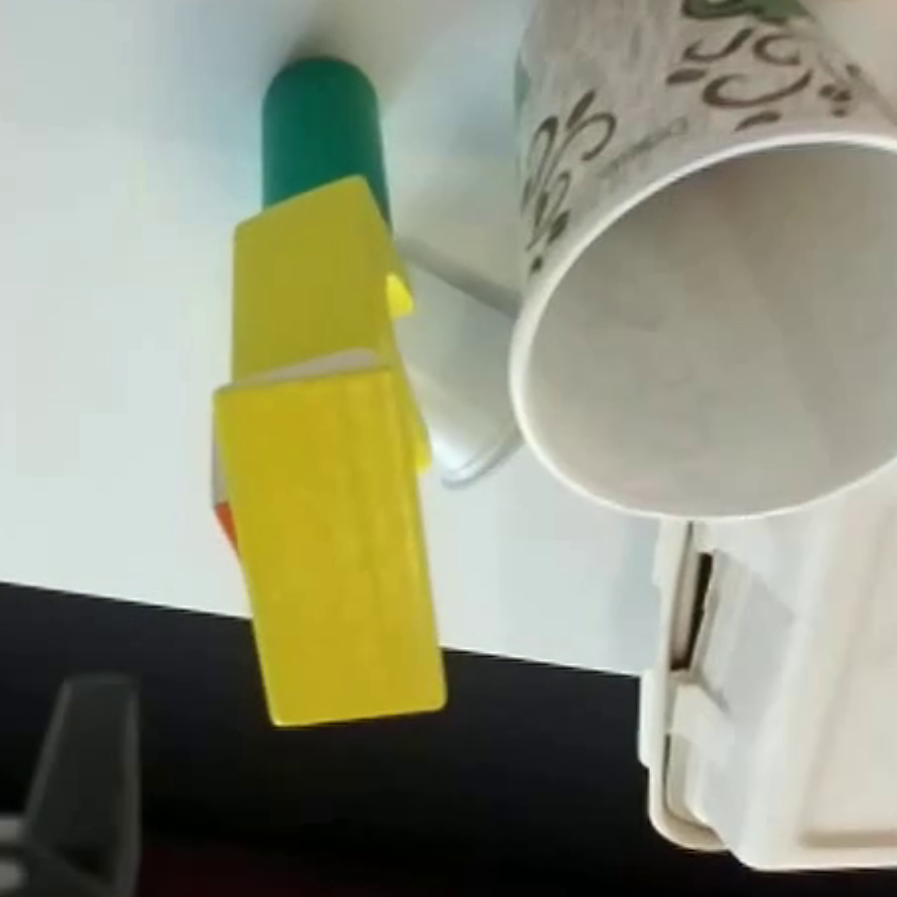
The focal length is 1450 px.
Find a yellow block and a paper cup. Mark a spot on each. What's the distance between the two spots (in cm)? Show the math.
Yellow block: at (311, 432), depth ≈ 22.3 cm
Paper cup: at (769, 307), depth ≈ 31.8 cm
Difference in the image plane ≈ 11.1 cm
Depth difference = 31.8 − 22.3 = 9.5 cm
Total distance = √(difference in the image plane² + depth difference²) = √(11.1² + 9.5²) = 14.6 cm
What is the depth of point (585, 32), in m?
0.292
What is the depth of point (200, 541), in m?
0.459
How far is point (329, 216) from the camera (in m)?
0.291
